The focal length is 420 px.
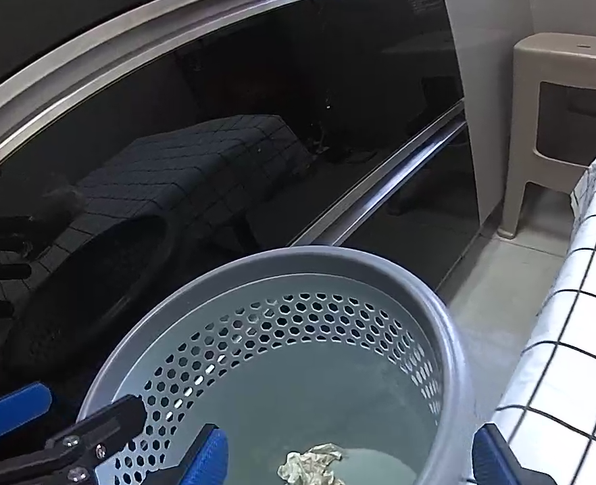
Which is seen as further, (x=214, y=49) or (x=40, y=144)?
(x=214, y=49)

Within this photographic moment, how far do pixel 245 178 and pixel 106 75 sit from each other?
0.174 meters

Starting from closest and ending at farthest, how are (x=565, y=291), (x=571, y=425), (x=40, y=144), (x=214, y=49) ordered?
(x=571, y=425) → (x=565, y=291) → (x=40, y=144) → (x=214, y=49)

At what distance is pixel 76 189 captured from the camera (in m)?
0.293

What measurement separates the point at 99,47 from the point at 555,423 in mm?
395

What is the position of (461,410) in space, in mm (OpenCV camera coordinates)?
(74, 74, 166)

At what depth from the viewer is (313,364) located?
1.182 feet

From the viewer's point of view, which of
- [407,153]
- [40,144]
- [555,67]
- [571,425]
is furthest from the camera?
[555,67]

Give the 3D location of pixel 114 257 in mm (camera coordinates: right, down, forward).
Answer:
(-155, 6, 329)

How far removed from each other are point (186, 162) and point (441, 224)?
498 mm

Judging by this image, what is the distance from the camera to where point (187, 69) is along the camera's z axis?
33.6 centimetres

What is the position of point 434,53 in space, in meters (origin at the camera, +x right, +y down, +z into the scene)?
(0.199, -0.308, 0.586)

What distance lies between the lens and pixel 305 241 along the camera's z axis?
47.7cm

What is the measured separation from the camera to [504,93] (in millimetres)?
795

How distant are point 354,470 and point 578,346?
0.302 m

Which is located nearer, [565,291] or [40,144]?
[565,291]

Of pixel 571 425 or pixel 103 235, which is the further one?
pixel 103 235

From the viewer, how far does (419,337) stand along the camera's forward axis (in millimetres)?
242

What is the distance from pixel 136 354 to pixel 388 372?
0.667ft

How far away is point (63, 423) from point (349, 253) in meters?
0.297

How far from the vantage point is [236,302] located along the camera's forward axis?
1.113 ft

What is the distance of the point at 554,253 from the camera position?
2.756 feet

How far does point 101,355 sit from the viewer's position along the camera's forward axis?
13.26 inches
